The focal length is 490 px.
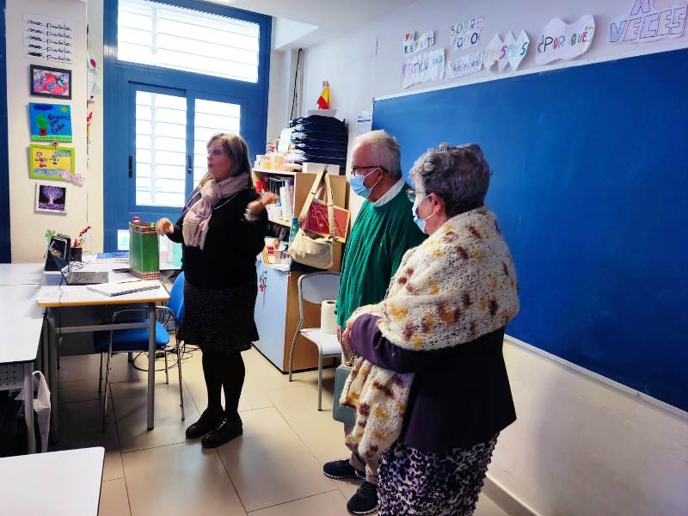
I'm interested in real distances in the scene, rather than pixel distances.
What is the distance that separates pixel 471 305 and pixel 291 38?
3.56m

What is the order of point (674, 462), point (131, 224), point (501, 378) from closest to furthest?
1. point (501, 378)
2. point (674, 462)
3. point (131, 224)

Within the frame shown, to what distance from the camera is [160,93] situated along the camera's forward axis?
409 centimetres

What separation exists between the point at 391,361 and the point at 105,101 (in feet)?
12.0

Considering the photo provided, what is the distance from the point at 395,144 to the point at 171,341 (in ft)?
9.23

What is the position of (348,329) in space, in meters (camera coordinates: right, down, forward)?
(0.01, 0.20, 1.35)

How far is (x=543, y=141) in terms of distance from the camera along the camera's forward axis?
2.01 meters

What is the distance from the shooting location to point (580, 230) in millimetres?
1855

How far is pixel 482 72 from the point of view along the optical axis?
237 centimetres

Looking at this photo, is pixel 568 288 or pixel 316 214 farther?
pixel 316 214

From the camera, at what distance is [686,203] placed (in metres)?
1.54

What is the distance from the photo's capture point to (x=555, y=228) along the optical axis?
195 cm

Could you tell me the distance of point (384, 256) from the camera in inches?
73.0

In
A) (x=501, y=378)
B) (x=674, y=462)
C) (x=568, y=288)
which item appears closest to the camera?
(x=501, y=378)

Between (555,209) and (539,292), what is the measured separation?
0.35 metres

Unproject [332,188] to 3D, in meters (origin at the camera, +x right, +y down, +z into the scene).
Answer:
(-0.08, -0.49, 3.49)

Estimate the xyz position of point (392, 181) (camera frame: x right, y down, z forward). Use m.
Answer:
(0.19, -0.30, 1.93)

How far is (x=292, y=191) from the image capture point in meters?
3.55

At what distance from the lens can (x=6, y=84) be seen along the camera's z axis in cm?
314

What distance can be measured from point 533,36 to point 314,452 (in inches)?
88.7

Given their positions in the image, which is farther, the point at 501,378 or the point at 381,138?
the point at 381,138

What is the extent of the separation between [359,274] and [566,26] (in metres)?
1.27

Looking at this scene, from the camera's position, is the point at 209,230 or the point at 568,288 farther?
the point at 209,230
